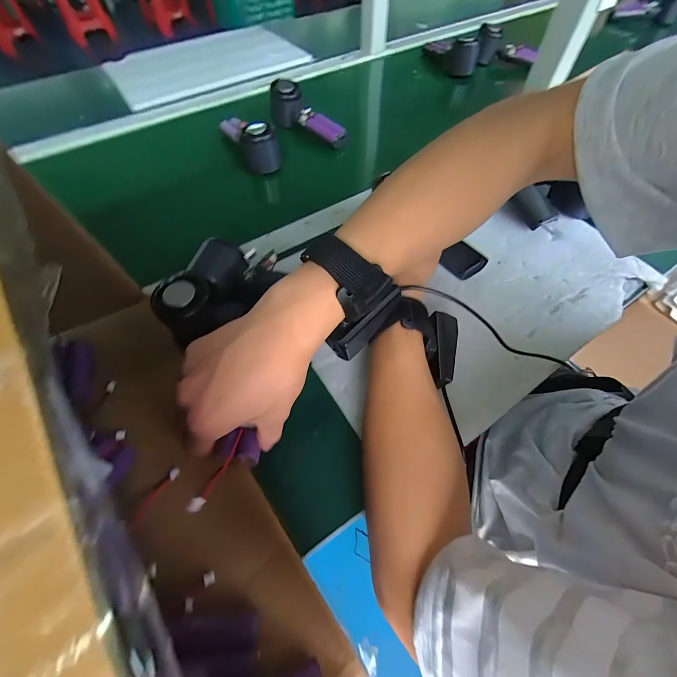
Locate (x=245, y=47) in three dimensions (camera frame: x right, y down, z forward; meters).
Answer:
(-0.225, -0.705, 0.755)

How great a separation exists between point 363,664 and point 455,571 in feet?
0.37

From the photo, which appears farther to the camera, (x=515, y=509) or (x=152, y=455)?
(x=515, y=509)

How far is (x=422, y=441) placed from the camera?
8.82 inches

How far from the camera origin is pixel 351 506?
0.851 ft

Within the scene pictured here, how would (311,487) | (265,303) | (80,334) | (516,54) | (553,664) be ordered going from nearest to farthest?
(553,664), (265,303), (311,487), (80,334), (516,54)

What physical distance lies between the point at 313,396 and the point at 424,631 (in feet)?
0.60

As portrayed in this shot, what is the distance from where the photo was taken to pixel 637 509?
0.21 metres

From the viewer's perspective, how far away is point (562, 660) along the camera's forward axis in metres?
0.12

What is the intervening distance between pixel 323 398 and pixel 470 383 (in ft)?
0.47

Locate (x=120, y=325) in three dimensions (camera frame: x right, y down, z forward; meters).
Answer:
(-0.234, -0.014, 0.334)

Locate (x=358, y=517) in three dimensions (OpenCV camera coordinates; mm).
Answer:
(16, 146, 254)

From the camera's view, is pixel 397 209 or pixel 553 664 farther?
pixel 397 209

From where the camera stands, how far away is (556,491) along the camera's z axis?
321mm

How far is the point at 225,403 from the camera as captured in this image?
194mm

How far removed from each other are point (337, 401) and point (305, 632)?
0.547 feet

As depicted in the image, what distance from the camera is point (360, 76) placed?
2.388 feet

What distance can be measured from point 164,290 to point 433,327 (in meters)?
0.26

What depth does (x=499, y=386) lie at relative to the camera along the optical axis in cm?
30.0

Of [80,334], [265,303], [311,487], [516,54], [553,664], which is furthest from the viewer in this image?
[516,54]

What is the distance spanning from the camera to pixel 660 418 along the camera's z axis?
229 millimetres

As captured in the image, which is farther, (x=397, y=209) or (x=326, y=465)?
(x=326, y=465)

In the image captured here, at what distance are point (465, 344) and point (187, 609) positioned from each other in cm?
31.2
